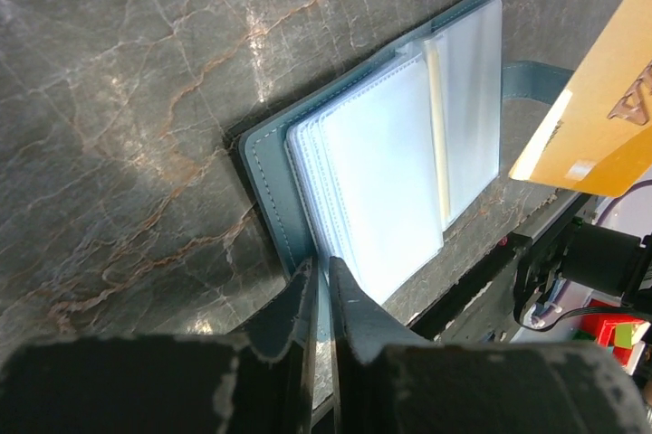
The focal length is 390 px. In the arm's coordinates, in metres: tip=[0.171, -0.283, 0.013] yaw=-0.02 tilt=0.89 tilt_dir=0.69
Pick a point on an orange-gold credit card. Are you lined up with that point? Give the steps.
Orange-gold credit card: at (616, 121)
Spot straight below the gripper: (309, 260)
Gap right in the picture ≈ 0.092 m
Gap up in the picture ≈ 0.053 m
Picture right, in the arm's axes = (cos(yaw), sin(yaw)) = (cos(-0.02), sin(-0.02)) = (1.000, -0.020)
Picture up, in the arm's axes = (-sin(yaw), cos(yaw)) = (0.020, 1.000)
Move = gap right × picture right + gap up × picture up = 0.092 × (1.000, -0.020) + 0.053 × (0.020, 1.000) = (0.093, 0.051) m
New position = tip + move = (0.171, -0.283) + (0.093, 0.051) = (0.264, -0.232) m
Distance to move = √(0.093² + 0.051²) = 0.106 m
Lined up (within 0.02 m)? 0.106 ≥ 0.02, so no
